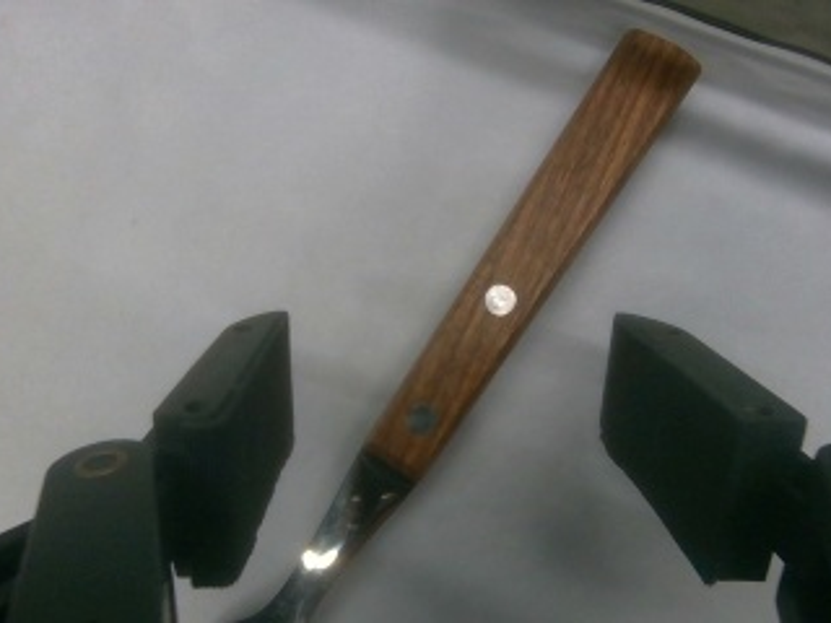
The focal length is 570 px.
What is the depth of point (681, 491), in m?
0.07
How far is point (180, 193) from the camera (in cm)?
12.8
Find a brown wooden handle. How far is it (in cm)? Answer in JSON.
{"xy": [647, 73], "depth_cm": 11.1}
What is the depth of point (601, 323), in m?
0.12
